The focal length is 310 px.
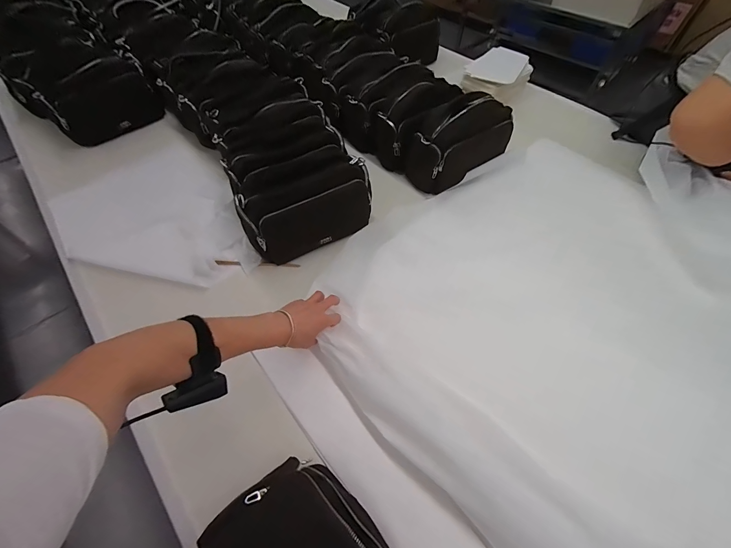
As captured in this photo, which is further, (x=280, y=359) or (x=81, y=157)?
(x=81, y=157)

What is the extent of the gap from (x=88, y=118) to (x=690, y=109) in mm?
1415

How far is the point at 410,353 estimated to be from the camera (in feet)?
1.850

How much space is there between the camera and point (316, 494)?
13.85 inches

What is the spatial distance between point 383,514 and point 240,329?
1.112ft

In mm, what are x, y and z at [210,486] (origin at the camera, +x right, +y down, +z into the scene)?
(-233, 320, 470)

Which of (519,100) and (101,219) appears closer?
(101,219)

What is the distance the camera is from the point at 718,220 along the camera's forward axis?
0.631 meters

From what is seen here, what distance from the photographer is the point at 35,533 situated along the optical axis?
0.182 metres

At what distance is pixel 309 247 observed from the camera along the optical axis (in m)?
0.662

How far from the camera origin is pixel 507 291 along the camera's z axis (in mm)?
671

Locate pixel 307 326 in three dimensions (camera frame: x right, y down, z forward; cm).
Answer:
(-9.0, 8.2, 48.7)

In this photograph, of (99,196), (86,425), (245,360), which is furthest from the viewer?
(99,196)

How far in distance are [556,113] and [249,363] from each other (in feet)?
3.614

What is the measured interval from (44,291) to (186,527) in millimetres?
1916

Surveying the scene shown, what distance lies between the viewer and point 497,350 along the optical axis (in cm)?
59.9

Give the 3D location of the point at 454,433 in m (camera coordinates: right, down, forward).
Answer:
(0.143, 0.256, 0.500)

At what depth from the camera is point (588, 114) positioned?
0.968 m

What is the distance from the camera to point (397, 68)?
0.825 meters

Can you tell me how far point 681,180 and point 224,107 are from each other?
1.080 meters

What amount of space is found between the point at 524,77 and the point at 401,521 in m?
1.234

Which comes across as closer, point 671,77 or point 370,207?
point 370,207

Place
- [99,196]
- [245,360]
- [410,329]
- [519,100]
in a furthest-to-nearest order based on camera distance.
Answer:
[519,100] → [99,196] → [410,329] → [245,360]
